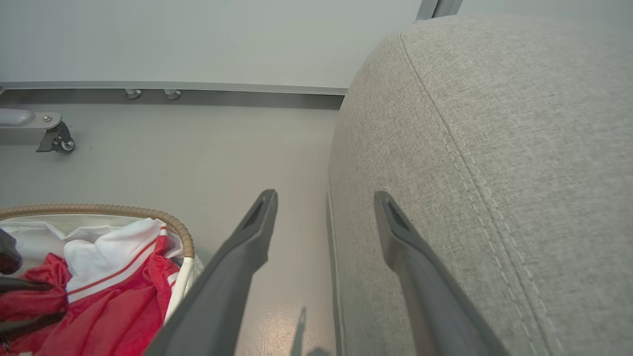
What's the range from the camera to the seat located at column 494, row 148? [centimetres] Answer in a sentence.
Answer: I'd estimate 12.6 centimetres.
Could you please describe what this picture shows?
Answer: A gripper's two dark fingers reach over a pale floor, between a rope-rimmed container of red and white fabric and a rounded grey upholstered surface.
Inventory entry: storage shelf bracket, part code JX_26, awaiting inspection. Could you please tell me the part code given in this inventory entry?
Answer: The part code is JX_26.
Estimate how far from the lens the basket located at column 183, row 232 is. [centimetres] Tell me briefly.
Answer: Close to 27.0 centimetres.
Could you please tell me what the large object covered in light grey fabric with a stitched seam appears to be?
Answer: It appears to be a piece of upholstered furniture, such as a sofa or a padded seat.
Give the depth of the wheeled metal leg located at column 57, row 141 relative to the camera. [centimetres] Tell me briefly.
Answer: Around 46.5 centimetres.
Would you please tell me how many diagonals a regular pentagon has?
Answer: A regular pentagon has five diagonals.
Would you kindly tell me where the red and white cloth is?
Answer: Inside the rope-rimmed basket.
